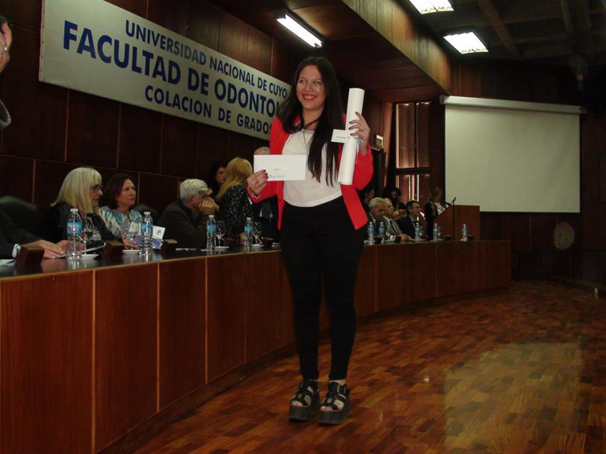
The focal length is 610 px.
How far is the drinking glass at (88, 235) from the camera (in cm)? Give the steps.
Edge pixels: (88, 215), (87, 249)
True size ≈ 13.4 cm
Size in the image = sqrt((88 - 87)^2 + (249 - 215)^2) = 34 px
Distance from the camera = focal length * true size / size in the image = 610 * 13.4 / 34 = 240.4 cm
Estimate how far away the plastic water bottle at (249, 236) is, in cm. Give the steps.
Edge pixels: (248, 217), (248, 251)
True size ≈ 17.9 cm
Size in the image = 251 - 217 = 34 px
Distance from the camera = focal length * true size / size in the image = 610 * 17.9 / 34 = 321.1 cm
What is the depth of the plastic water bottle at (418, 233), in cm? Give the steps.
Edge pixels: (418, 222), (417, 242)
True size ≈ 20.9 cm
Size in the image = sqrt((418 - 417)^2 + (242 - 222)^2) = 20 px
Distance from the camera = focal length * true size / size in the image = 610 * 20.9 / 20 = 637.5 cm
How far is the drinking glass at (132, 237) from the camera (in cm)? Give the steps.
Edge pixels: (133, 221), (130, 248)
True size ≈ 12.1 cm
Size in the image = sqrt((133 - 130)^2 + (248 - 221)^2) = 27 px
Distance from the camera = focal length * true size / size in the image = 610 * 12.1 / 27 = 273.4 cm
